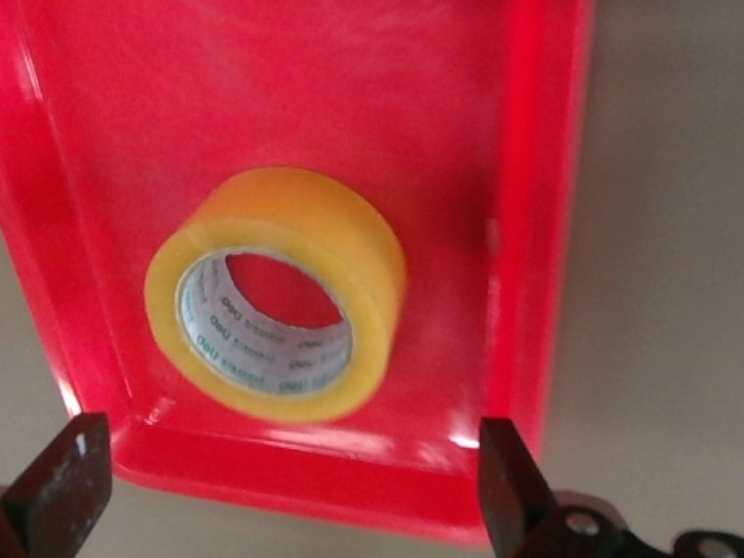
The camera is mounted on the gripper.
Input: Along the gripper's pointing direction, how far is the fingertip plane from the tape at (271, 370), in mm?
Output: 143 mm.
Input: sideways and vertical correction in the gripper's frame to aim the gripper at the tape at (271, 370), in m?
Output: Left 0.02 m, down 0.04 m.
